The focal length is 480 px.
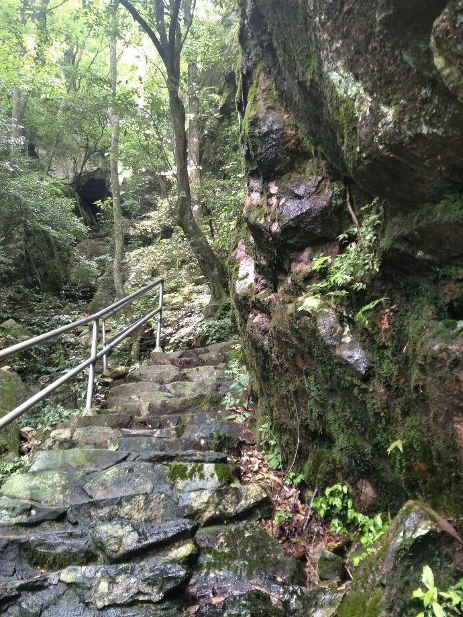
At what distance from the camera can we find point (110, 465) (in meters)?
3.67

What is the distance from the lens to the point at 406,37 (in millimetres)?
2020

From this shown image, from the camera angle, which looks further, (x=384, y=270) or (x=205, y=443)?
(x=205, y=443)

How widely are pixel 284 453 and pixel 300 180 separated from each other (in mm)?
2053

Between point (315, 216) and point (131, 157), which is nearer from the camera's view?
point (315, 216)

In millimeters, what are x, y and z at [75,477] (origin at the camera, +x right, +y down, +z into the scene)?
(-1155, 1254, 3481)

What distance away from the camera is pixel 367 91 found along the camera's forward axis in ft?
7.62

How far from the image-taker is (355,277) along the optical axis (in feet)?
9.10

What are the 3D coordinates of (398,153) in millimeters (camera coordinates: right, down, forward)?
(754, -698, 2211)

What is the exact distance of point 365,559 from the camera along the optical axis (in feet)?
7.14

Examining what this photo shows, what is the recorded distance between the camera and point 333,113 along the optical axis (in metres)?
2.68

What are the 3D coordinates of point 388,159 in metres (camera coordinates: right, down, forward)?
(0.73, -0.69, 2.27)

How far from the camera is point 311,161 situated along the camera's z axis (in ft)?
11.5

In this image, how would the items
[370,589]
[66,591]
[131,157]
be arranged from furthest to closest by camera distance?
1. [131,157]
2. [66,591]
3. [370,589]

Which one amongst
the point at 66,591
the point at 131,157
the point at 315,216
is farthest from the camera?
the point at 131,157

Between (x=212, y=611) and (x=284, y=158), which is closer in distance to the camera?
(x=212, y=611)

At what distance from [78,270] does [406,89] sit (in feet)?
41.7

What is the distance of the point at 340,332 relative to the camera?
9.30ft

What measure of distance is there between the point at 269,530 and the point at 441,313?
5.61 ft

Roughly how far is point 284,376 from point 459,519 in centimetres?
174

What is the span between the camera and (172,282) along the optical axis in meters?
11.2

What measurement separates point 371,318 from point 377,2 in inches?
59.1

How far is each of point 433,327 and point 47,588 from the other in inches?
90.6
